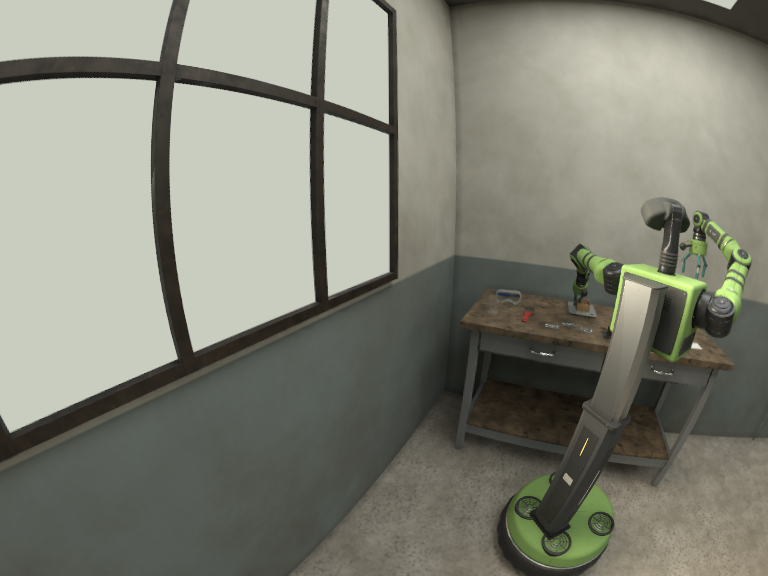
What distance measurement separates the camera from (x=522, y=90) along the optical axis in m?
1.520

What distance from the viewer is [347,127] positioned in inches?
35.50

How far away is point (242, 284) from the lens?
0.668 meters

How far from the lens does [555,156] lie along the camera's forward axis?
1.546 metres

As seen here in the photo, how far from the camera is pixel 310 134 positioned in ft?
2.521

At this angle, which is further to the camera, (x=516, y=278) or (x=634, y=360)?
(x=516, y=278)

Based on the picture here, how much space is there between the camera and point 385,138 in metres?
1.105

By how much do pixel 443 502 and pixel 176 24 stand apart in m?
2.051

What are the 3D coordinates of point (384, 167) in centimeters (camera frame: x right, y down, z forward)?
(0.2, -46.9, 113.1)

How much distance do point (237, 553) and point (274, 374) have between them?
672 mm

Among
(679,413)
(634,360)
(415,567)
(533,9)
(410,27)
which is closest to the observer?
(634,360)

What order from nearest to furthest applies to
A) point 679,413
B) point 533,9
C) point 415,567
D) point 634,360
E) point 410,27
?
1. point 634,360
2. point 415,567
3. point 410,27
4. point 533,9
5. point 679,413

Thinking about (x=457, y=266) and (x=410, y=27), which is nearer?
(x=410, y=27)

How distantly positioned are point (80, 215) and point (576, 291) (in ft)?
6.270

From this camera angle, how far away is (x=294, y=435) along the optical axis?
886mm

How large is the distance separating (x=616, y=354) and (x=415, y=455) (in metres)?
1.386

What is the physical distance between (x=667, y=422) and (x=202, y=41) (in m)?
3.091

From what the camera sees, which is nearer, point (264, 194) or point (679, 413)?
point (264, 194)

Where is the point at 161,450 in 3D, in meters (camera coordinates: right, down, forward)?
(-0.496, 0.363, 0.489)

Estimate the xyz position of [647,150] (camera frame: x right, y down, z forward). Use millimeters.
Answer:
(1574, -821, 1217)

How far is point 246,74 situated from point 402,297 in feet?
3.667

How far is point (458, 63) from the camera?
166.1cm

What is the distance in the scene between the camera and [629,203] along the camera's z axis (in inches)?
54.03
